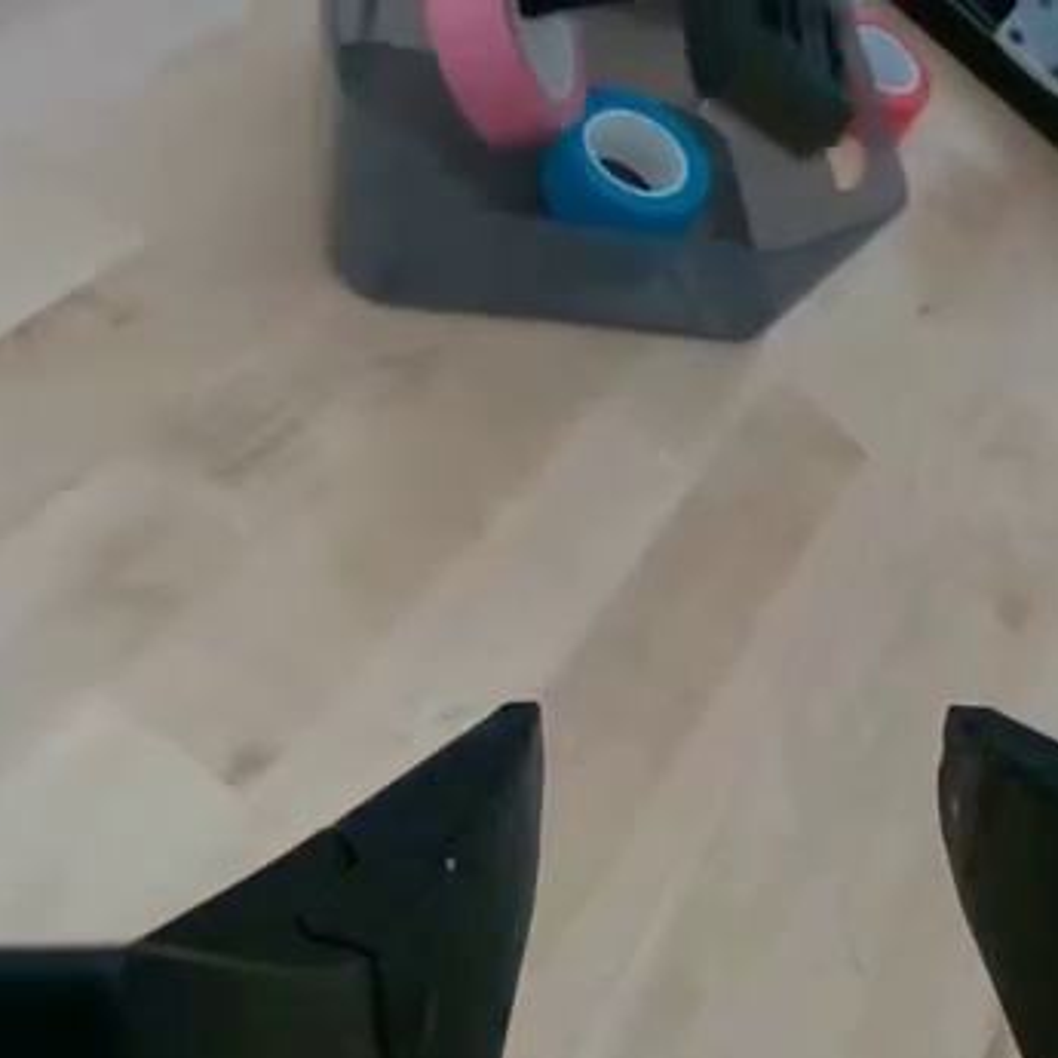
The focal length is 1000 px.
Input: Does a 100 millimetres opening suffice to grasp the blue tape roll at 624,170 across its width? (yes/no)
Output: yes
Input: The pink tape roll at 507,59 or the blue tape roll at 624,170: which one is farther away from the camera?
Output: the blue tape roll
